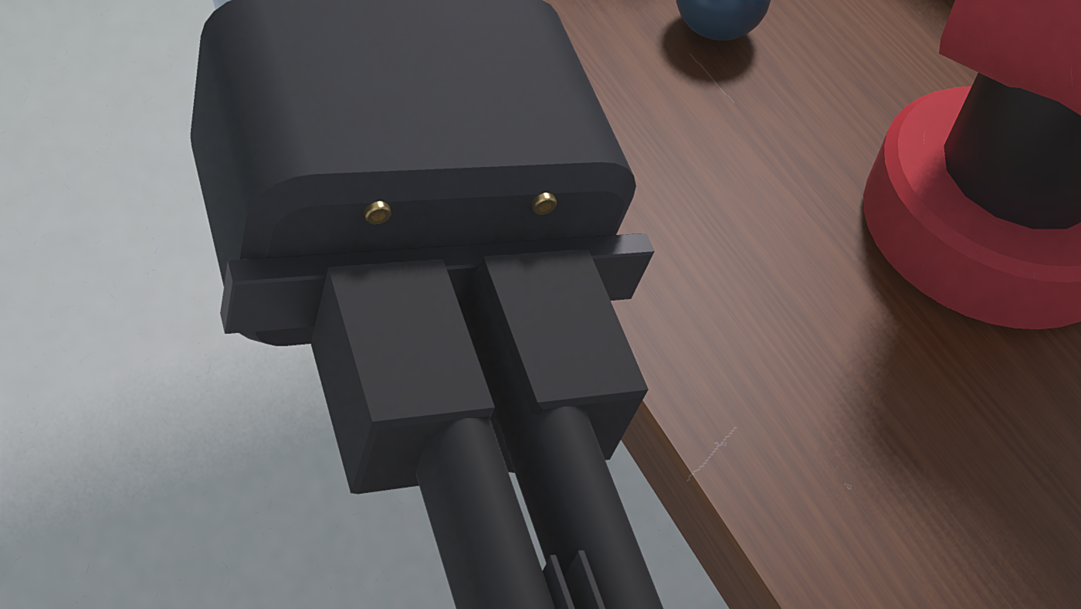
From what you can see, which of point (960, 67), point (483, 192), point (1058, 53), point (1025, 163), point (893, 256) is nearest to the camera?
point (483, 192)

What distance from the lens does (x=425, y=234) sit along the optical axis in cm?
26.8

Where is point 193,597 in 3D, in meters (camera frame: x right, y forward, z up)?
(-0.357, 1.417, -0.301)

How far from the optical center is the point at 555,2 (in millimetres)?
611

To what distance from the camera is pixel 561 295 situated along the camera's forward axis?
267 millimetres

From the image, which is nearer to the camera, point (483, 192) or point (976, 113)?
point (483, 192)

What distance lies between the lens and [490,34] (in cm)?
29.0

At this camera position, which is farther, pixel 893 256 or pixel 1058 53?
pixel 893 256

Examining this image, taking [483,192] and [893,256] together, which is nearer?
[483,192]

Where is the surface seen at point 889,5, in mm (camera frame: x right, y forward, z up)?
(162, 640, 139)

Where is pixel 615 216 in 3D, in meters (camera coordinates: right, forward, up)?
(0.015, 0.282, 0.018)

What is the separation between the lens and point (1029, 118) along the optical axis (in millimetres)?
473

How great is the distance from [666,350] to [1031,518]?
135 mm

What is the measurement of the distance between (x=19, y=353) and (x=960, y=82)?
49.65 inches

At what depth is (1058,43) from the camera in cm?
43.9

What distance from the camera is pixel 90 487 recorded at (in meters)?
1.48

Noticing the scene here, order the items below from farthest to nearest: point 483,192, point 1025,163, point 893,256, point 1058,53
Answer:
point 893,256
point 1025,163
point 1058,53
point 483,192

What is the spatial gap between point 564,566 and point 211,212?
0.11 m

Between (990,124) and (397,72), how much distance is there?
0.29 m

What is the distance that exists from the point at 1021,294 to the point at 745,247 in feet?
0.33

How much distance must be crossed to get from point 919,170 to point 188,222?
136.1 cm

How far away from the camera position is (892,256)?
52.4cm

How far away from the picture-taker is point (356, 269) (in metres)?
0.26
